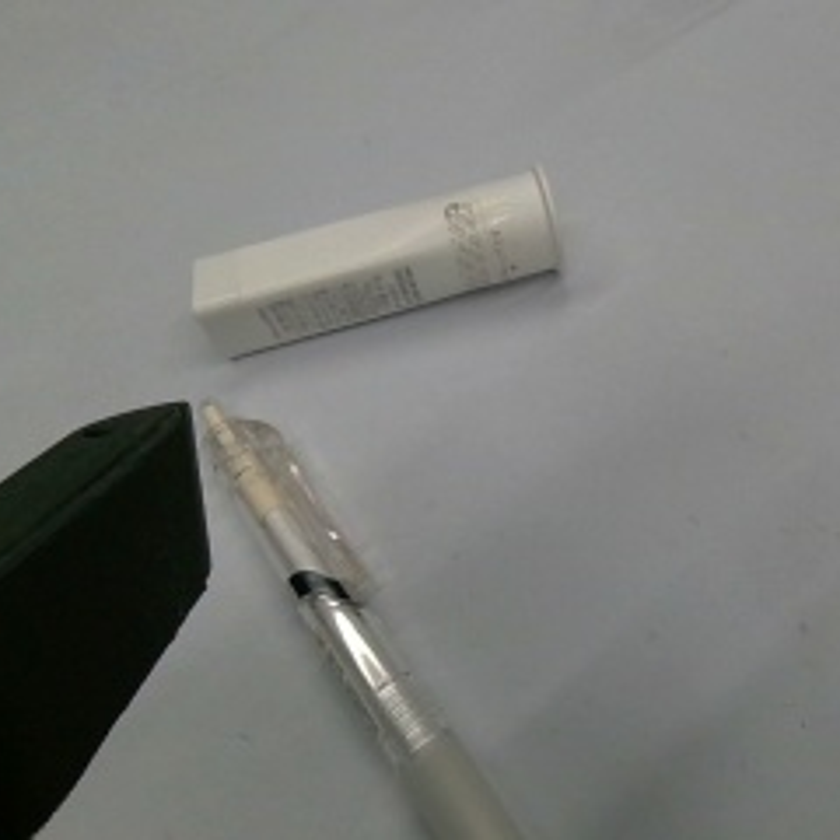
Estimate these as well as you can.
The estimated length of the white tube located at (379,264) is 8.7cm.
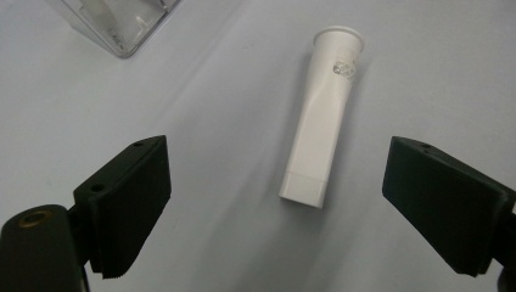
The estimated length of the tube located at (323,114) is 9.4cm.
